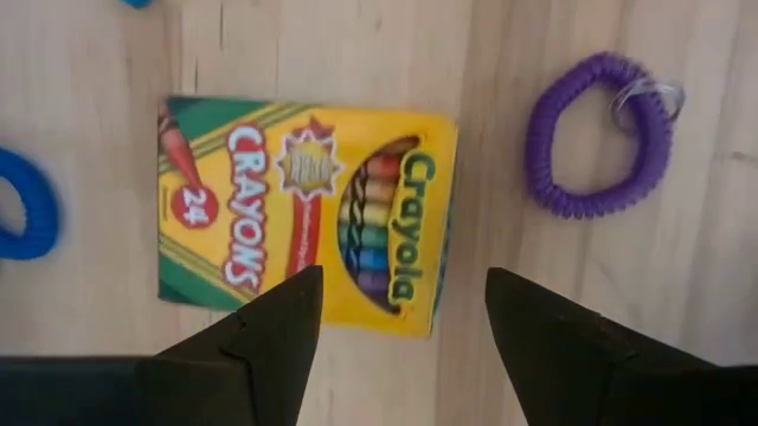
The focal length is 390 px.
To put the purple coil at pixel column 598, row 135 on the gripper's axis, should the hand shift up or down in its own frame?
You'd move up.
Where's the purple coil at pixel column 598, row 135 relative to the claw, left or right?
From what I can see, right.
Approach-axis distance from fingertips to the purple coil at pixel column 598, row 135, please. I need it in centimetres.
About 3.8 cm along the axis.
